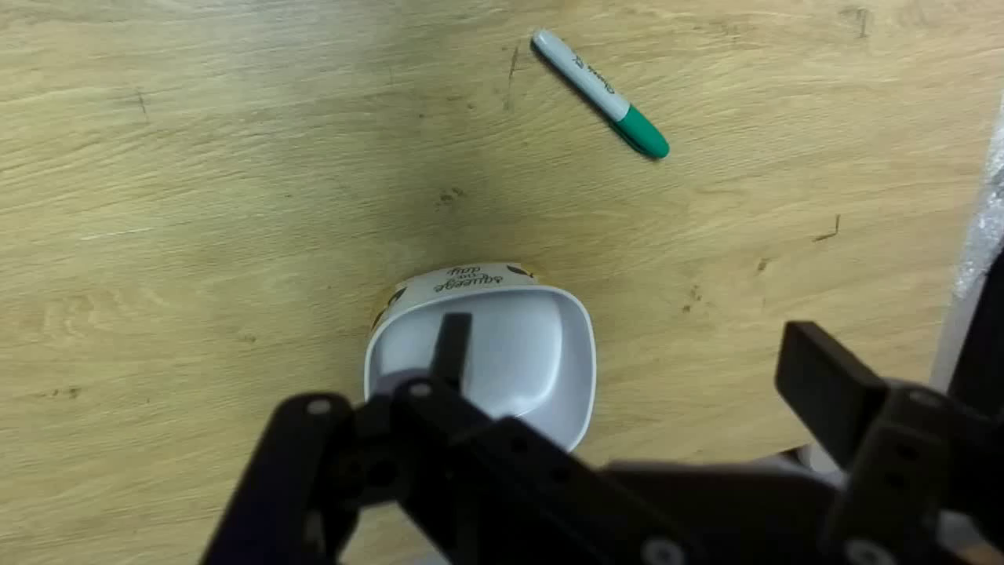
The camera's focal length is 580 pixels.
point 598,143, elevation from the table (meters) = 0.000
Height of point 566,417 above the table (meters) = 0.048
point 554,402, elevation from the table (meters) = 0.028
